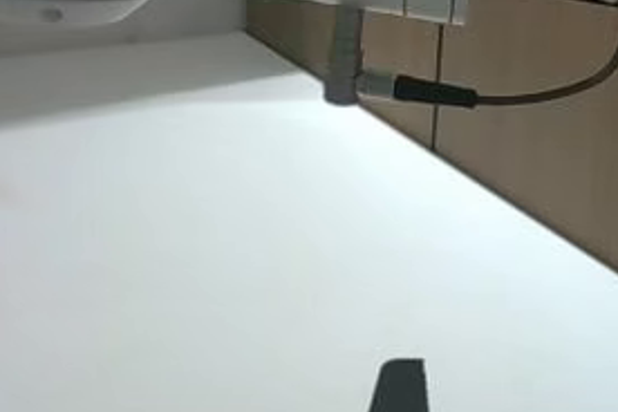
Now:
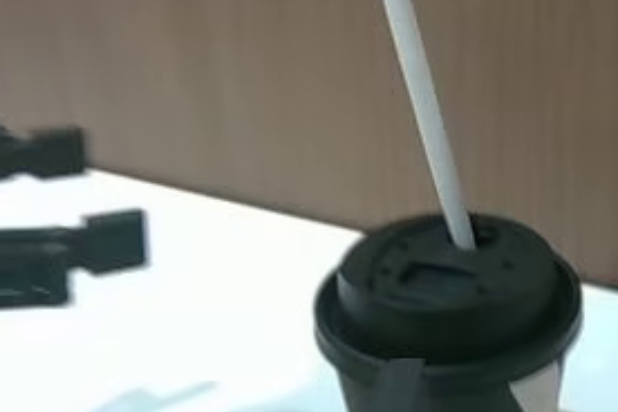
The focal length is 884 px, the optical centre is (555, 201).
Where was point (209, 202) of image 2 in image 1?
[570, 242]
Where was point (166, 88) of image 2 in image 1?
[561, 133]
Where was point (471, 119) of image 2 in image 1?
out of view
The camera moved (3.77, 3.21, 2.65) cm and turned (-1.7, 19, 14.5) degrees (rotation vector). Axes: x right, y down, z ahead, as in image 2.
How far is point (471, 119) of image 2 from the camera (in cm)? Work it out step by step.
Match in image 1: out of view, so can't triangulate
Depth by eye ≈ 46.9 cm
